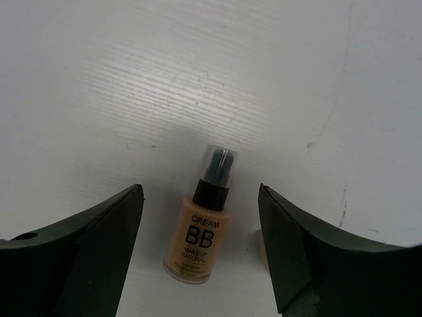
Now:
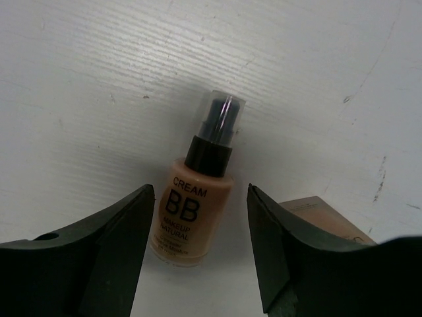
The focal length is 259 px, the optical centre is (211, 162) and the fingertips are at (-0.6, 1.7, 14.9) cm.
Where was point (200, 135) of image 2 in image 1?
[204, 178]
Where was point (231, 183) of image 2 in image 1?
[228, 216]
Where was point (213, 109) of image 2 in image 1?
[213, 159]
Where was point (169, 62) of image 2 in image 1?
[171, 120]
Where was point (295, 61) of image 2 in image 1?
[267, 118]
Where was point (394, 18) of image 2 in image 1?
[339, 86]
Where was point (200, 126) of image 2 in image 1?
[204, 172]
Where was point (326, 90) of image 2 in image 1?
[293, 139]
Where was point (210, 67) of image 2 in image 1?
[202, 123]
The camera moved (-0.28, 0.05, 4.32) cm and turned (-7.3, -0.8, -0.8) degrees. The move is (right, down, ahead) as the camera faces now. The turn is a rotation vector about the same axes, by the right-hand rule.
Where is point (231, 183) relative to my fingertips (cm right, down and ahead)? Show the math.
In image 1: (228, 216)
Lens distortion: small
Without the rotation = (228, 216) rotated by (7.3, 0.8, 0.8) degrees = (231, 183)
Disparity in x = 231 − 231 = 0 px, too small to triangulate
Depth by eye ≈ 14.4 cm
Right of the camera = (x − centre x) × depth / focal length = (231 − 211) × 14.4 / 259 = 1.1 cm
Down from the camera = (y − centre y) × depth / focal length = (183 − 162) × 14.4 / 259 = 1.2 cm
From the fingertips = (right, down, depth) − fingertips = (1.1, 1.2, 14.4) − (-0.6, 1.7, 14.9) = (1.7, -0.5, -0.5) cm
Between the fingers? yes
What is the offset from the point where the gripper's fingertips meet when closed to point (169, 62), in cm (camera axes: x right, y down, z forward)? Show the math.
In image 1: (171, 120)
Lens distortion: small
Without the rotation = (171, 120) rotated by (7.3, 0.8, 0.8) degrees = (174, 85)
Disparity in y = 85 − 62 = 23 px
Pixels from centre = 85 − 162 = -77 px
Depth = (focal length × move down − pixels from centre × move ahead) / disparity = (259 × 0.05 − (-77) × 4.32) / 23 = (12.95 − (-332.64)) / 23 = 345.59 / 23 = 15.0 cm
Right of the camera = (x − centre x) × depth / focal length = (169 − 211) × 15.0 / 259 = -2.4 cm
Down from the camera = (y − centre y) × depth / focal length = (62 − 162) × 15.0 / 259 = -5.8 cm
From the fingertips = (right, down, depth) − fingertips = (-2.4, -5.8, 15.0) − (-0.6, 1.7, 14.9) = (-1.8, -7.5, 0.1) cm
Between the fingers? no
